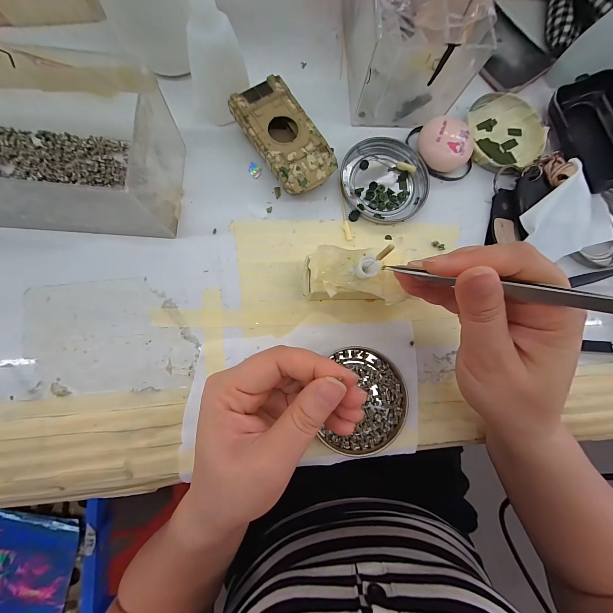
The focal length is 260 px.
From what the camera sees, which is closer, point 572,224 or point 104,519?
point 572,224

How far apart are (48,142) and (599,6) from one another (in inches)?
20.01

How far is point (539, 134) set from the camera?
252 millimetres

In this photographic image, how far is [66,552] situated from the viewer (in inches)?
15.88

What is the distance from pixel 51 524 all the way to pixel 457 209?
27.58 inches

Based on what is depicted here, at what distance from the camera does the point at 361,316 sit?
22.1 centimetres

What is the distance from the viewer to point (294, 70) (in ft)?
0.818

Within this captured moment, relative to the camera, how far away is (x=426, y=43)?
0.595 feet

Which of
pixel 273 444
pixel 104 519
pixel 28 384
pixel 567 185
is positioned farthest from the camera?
pixel 104 519

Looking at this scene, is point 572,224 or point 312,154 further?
point 572,224

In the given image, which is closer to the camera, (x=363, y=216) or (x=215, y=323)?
(x=215, y=323)

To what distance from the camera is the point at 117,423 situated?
0.188m

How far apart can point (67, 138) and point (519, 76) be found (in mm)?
424

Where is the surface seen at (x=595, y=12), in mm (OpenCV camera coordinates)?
(277, -282, 248)

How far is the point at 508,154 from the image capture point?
0.254 metres

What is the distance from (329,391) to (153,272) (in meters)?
0.173

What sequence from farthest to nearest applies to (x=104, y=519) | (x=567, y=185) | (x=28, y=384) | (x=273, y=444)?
(x=104, y=519), (x=567, y=185), (x=28, y=384), (x=273, y=444)

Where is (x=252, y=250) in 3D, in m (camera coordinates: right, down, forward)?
(-0.046, -0.047, 0.221)

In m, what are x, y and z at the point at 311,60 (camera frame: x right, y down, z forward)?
(0.005, -0.240, 0.253)

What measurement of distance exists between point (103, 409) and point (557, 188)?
1.339ft

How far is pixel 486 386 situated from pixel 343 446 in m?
0.109

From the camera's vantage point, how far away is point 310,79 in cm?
25.1

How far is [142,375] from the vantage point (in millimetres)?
201
